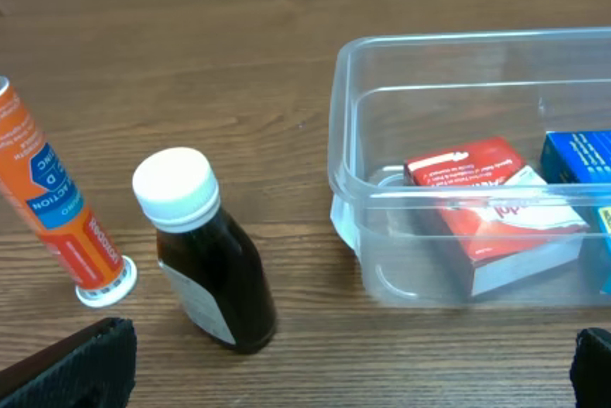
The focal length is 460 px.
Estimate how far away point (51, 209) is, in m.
0.216
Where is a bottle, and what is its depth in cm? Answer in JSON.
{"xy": [208, 254], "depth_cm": 18.9}
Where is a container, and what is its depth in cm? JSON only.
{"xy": [438, 91], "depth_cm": 28.5}
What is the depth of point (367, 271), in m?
0.233
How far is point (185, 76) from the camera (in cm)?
44.6
